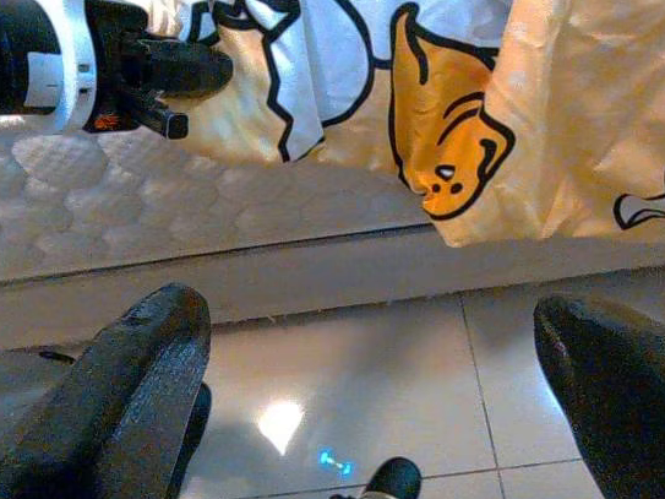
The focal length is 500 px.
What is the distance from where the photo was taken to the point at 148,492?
0.071m

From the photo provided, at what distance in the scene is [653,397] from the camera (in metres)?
0.067

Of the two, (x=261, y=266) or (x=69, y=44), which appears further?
(x=261, y=266)

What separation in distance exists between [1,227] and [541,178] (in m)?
0.453

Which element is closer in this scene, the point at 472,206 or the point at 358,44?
the point at 358,44

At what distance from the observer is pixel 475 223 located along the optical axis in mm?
372

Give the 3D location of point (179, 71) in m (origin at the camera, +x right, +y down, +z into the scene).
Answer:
(-0.079, -0.091, 0.257)

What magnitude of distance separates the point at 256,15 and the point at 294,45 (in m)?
0.026

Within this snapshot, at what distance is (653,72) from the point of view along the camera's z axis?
1.067 feet

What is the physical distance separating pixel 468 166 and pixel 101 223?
0.324 meters

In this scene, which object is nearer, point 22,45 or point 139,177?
point 22,45

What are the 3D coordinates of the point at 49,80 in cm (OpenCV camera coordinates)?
(-11.7, -7.0, 20.7)

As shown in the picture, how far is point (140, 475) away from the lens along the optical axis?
6.8 cm

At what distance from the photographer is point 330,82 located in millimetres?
312

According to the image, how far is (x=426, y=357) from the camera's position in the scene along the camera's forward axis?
0.726 metres

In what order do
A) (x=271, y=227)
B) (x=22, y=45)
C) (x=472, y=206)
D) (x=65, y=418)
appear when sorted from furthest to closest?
(x=271, y=227) → (x=472, y=206) → (x=22, y=45) → (x=65, y=418)

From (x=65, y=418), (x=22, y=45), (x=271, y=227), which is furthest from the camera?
(x=271, y=227)

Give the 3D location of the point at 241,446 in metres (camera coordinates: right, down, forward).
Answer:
(-0.131, 0.285, 0.707)

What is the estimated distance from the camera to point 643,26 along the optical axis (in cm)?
29.7

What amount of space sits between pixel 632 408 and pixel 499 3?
0.284 meters

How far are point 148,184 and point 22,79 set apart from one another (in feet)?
0.685

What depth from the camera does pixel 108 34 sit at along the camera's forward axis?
0.222m

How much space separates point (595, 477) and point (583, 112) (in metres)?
0.324
